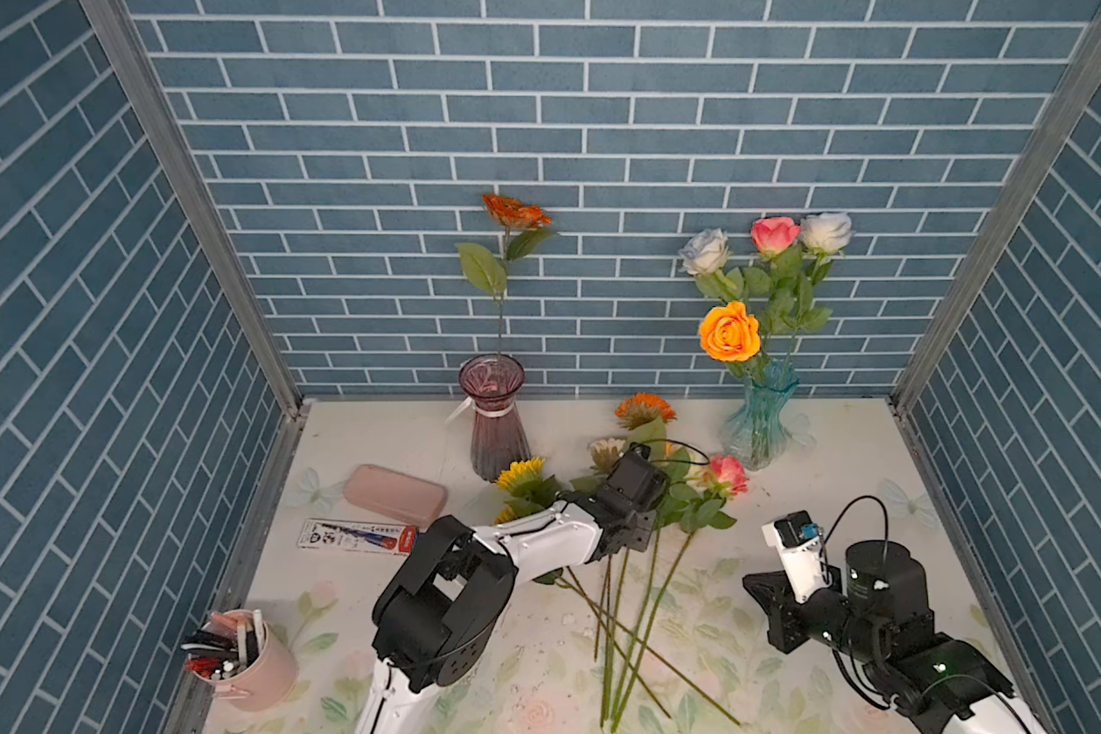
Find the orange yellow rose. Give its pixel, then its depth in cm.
(728, 332), 82.7 cm
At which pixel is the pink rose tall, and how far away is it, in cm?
(783, 287), 97.0 cm
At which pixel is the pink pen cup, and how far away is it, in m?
(246, 660), 0.823 m
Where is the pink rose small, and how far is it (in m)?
(727, 477), 1.072 m
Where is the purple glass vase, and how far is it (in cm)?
(494, 380), 101.1 cm
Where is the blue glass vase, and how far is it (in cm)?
(756, 433), 108.3 cm
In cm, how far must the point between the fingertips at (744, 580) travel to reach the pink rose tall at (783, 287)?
45.6
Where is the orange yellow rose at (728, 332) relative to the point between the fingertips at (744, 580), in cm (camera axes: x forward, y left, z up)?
3.2, 1.3, 31.2
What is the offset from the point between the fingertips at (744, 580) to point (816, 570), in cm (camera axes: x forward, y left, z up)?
-10.5, -4.9, 3.1
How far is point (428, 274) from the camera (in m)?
1.058
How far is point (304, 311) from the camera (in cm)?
111.2
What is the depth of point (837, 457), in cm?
116.3
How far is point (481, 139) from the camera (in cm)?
89.1
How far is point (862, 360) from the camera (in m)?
1.213
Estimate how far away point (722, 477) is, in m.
1.072
